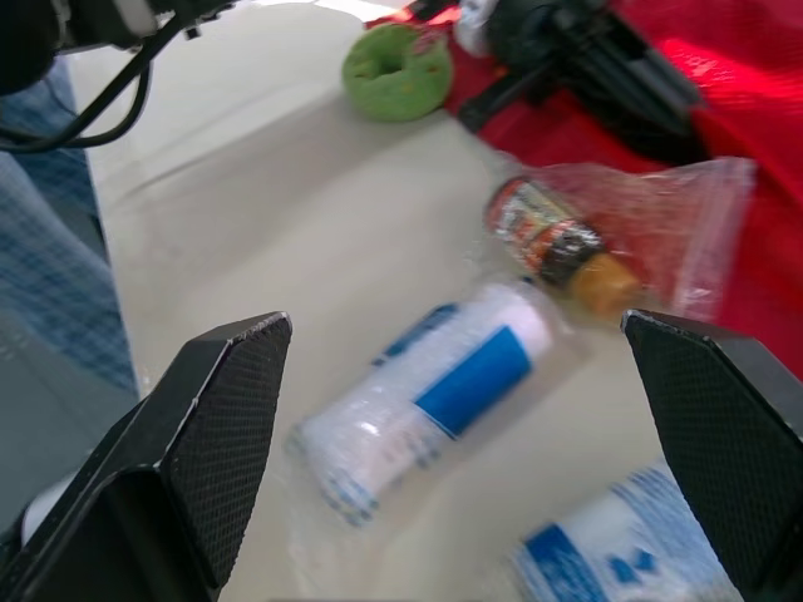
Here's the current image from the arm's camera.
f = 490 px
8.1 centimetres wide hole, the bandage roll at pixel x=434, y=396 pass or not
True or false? True
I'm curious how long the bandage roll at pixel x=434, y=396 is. I'd say 10.5 centimetres.
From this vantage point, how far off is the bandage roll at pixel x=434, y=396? 17.1 centimetres from the camera.
